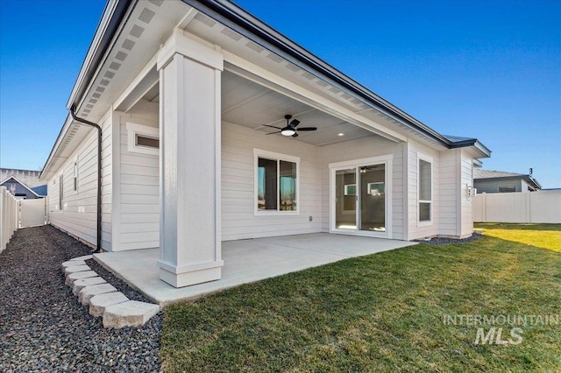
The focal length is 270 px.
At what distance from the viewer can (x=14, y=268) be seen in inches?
160

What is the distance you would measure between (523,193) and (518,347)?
1589 centimetres

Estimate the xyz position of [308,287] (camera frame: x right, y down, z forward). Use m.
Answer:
(0.29, 1.08, 2.85)

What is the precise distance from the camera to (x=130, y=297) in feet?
8.11

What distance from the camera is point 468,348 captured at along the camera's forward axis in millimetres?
1808

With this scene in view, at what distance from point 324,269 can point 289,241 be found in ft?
8.27

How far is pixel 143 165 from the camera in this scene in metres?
4.75

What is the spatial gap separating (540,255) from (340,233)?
158 inches

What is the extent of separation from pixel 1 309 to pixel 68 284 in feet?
2.11

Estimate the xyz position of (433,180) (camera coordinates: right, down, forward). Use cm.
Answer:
(440, -16, 769)

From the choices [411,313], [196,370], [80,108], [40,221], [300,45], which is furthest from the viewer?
[40,221]

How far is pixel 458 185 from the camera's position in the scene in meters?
7.42

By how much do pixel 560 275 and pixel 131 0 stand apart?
582 centimetres

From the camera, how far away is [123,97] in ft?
13.0

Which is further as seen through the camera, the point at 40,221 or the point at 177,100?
the point at 40,221

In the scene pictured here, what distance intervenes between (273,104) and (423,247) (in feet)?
14.0

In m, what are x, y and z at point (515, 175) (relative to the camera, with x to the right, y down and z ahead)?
(15.55, -0.72, 17.67)

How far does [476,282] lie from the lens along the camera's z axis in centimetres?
325

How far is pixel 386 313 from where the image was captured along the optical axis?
232 centimetres

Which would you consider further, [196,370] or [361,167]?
[361,167]

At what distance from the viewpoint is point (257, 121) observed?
5.79 meters

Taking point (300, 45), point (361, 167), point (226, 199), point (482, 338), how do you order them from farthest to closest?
point (361, 167)
point (226, 199)
point (300, 45)
point (482, 338)

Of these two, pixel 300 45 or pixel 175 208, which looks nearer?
pixel 175 208
